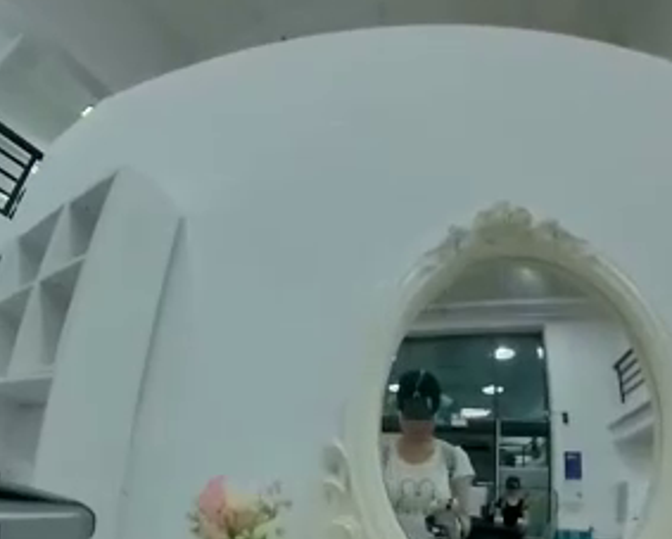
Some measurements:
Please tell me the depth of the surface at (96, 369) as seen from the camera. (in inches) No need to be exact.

27 inches

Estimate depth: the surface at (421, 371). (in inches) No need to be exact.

25 inches

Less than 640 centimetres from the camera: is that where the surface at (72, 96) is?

Yes

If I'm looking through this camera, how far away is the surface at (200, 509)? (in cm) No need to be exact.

43 centimetres

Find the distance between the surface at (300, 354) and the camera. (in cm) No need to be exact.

73 centimetres

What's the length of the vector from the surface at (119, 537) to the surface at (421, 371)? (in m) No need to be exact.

0.80 metres

